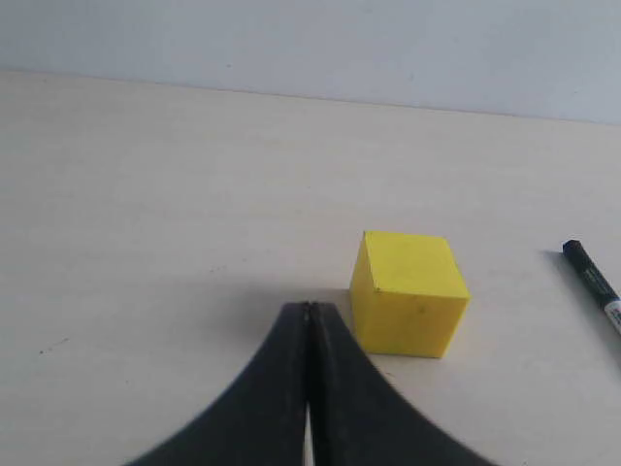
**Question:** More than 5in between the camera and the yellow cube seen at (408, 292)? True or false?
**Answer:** true

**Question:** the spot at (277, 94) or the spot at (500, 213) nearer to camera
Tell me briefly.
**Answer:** It's the spot at (500, 213).

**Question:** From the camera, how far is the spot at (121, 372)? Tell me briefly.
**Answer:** That's 11.7in.

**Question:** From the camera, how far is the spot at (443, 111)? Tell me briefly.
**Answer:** It's about 27.4in away.

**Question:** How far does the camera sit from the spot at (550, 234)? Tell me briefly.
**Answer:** It's roughly 18.4in from the lens.

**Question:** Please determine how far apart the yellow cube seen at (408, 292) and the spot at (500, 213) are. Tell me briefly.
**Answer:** Best guess: 9.5in.

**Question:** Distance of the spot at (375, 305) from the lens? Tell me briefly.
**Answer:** Roughly 11.8in.

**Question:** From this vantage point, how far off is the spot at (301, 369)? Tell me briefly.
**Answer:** About 3.4in.

